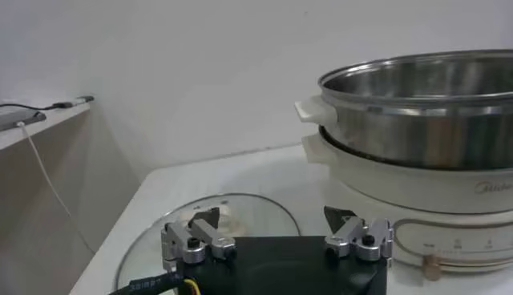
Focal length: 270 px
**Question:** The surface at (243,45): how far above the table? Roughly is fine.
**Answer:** 0.28 m

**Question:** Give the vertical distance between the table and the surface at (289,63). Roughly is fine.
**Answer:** 0.22 m

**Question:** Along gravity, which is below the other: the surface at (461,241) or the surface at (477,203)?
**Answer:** The surface at (461,241)

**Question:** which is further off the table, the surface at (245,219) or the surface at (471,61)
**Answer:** The surface at (471,61)

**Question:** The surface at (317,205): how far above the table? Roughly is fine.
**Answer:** 0.00 m

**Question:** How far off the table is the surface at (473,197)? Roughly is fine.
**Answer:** 0.11 m

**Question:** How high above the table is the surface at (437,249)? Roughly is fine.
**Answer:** 0.04 m

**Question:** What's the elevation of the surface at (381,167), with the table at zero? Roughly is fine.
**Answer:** 0.14 m

